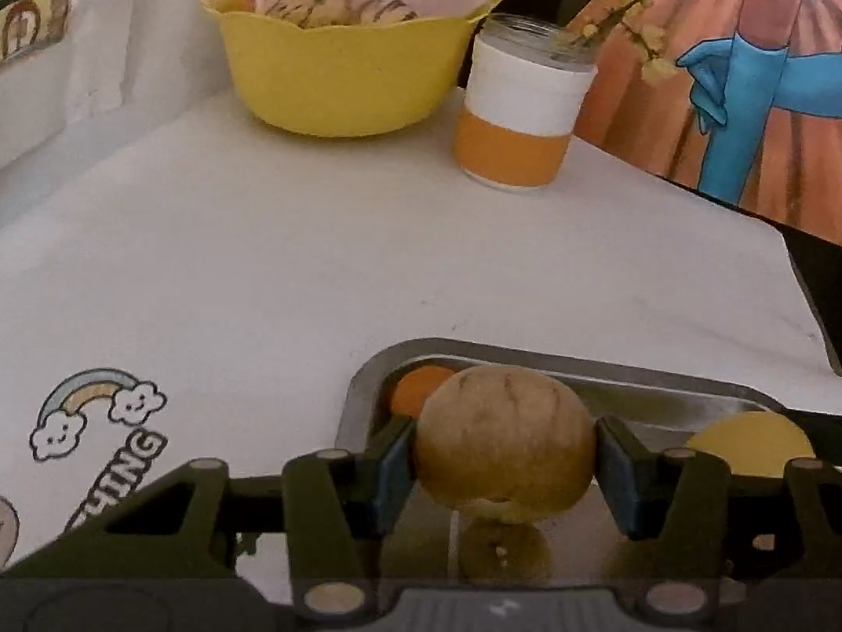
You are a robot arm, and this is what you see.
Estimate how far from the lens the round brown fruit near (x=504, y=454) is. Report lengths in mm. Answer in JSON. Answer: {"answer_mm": 129}
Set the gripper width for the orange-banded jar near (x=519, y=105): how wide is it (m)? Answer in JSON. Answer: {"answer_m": 0.075}
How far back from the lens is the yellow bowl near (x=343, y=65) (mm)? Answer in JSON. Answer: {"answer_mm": 319}
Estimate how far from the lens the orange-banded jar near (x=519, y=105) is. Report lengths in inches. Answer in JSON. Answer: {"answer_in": 13.9}
